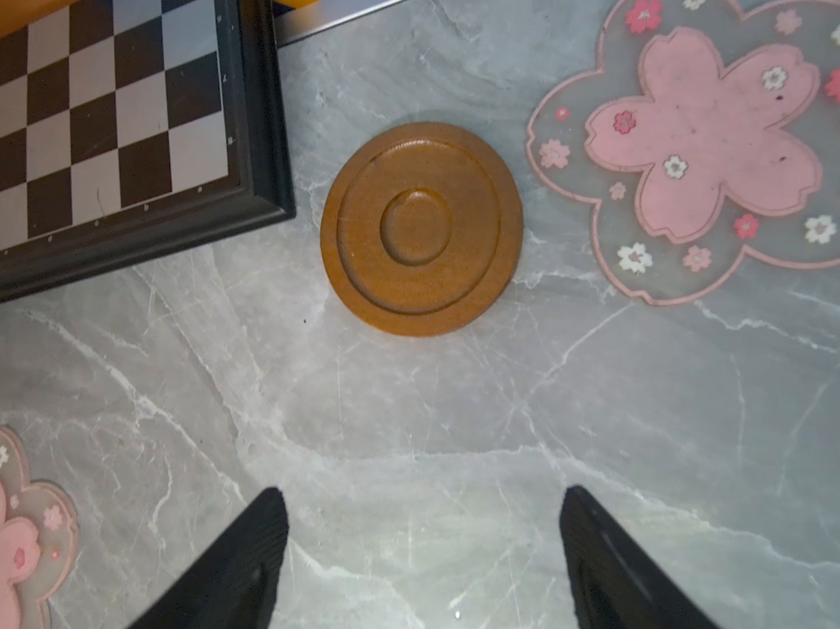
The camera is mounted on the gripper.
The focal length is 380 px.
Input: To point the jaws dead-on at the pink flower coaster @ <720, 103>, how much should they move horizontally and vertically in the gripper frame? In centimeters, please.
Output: It's 14.5 cm right and 8.0 cm up.
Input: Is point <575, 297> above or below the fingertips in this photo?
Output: In the photo, point <575, 297> is above the fingertips.
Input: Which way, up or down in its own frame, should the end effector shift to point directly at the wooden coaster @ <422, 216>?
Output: Shift up.
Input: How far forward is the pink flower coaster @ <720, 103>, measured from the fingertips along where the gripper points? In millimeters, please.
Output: 137 mm forward.
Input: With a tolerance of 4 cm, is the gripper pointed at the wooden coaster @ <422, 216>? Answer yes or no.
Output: Yes
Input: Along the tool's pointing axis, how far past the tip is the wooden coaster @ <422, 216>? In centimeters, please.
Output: 14.0 cm.
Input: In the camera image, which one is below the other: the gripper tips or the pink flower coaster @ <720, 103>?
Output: In the camera image, the gripper tips are below the pink flower coaster @ <720, 103>.
